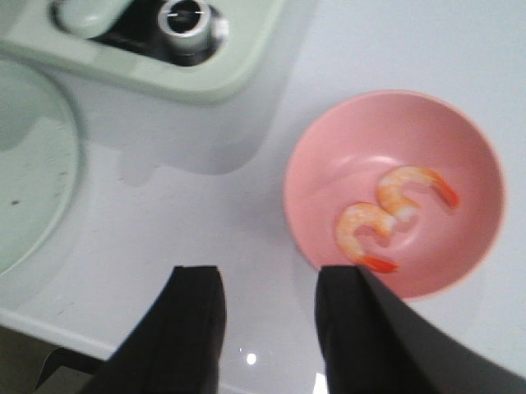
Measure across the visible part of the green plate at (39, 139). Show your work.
True span ≈ 13.8 cm
Edge pixels: (39, 74), (39, 245)
Span in the image = 245 - 74 = 171 px
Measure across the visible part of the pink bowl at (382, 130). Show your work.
True span ≈ 13.3 cm
Edge pixels: (292, 155), (500, 225)
Span in the image = √((500 - 292)² + (225 - 155)²) = 219 px
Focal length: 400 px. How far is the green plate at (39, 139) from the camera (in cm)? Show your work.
Distance from the camera = focal length · true span / span in the image = 400 · 13.8 / 171 = 32.3 cm
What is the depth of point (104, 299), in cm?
30.5
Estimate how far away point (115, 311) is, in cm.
30.3
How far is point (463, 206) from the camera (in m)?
0.278
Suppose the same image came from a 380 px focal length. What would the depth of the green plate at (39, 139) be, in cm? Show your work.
Distance from the camera = focal length · true span / span in the image = 380 · 13.8 / 171 = 30.7 cm
